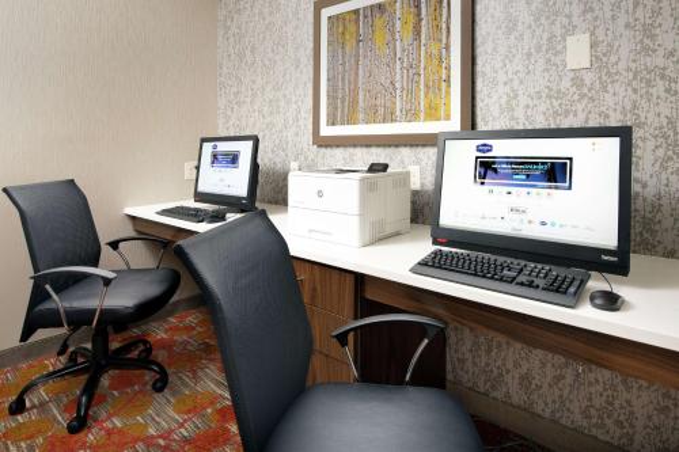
Of the computer monitor near <537, 196> and the chair seat cushion near <117, 302>, which sits deeper in the scene?
Answer:
the chair seat cushion
The length of the black keyboard near <505, 276> is what, in metres?
Answer:
0.44 m
how long is the chair seat cushion near <117, 302> actually, not in the image
Give it in metres.
Answer:
0.56 m
